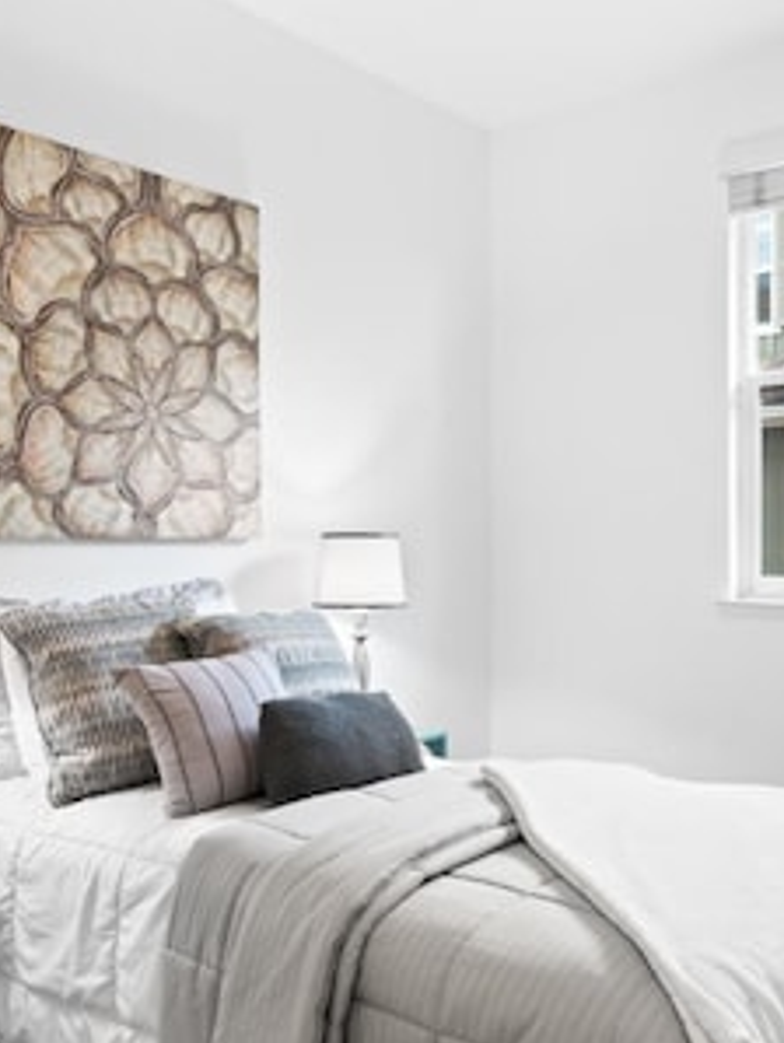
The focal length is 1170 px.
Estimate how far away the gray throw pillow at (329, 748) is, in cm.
243.6
